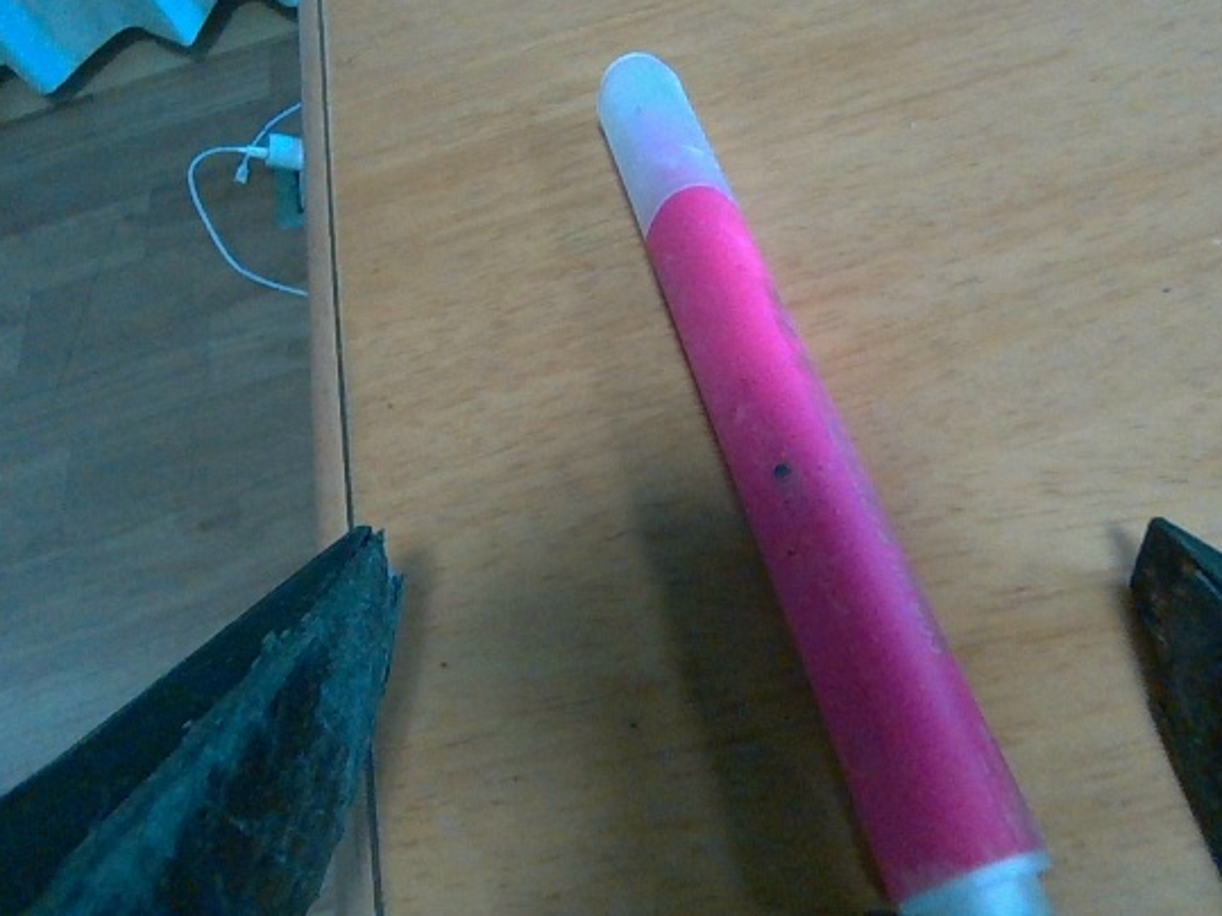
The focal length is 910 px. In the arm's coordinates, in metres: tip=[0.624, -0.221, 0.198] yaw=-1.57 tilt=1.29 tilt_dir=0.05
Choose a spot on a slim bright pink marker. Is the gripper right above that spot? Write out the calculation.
Slim bright pink marker: pixel (812, 511)
Going straight down, the gripper lands at: (758, 564)
Offset right in the image ~ 0.006 m
Offset up in the image ~ 0.003 m
Image right, in the arm's axes = (cos(yaw), sin(yaw)) = (cos(-1.57), sin(-1.57)) = (0.001, -1.000)
Image up, in the arm's axes = (-sin(yaw), cos(yaw)) = (1.000, 0.001)
Move = offset right * image right + offset up * image up = 0.006 * (0.001, -1.000) + 0.003 * (1.000, 0.001) = (0.003, -0.006) m
Goal = tip + move = (0.624, -0.221) + (0.003, -0.006) = (0.627, -0.227) m
Length of the move = sqrt(0.003**2 + (-0.006)**2) = 0.007 m
Lined up (within 0.02 m)? 0.007 < 0.02, so yes
